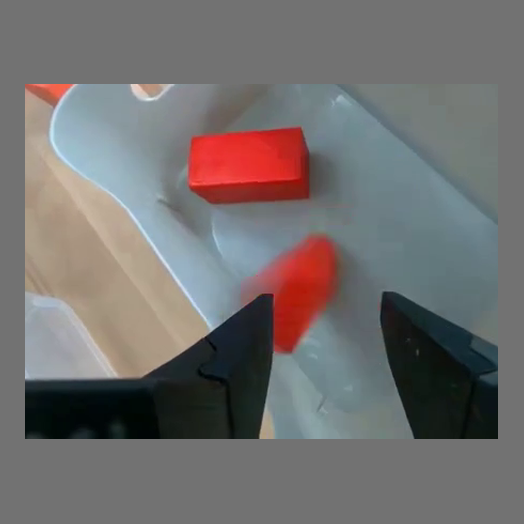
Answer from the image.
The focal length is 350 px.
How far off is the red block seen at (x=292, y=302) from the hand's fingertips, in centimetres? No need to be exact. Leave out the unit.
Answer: 6
